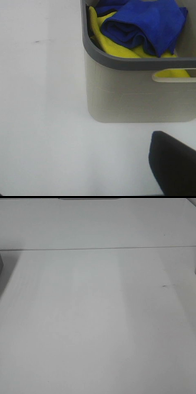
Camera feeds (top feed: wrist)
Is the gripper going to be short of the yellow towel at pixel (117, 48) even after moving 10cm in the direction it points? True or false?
True
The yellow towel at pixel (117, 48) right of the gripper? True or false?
True
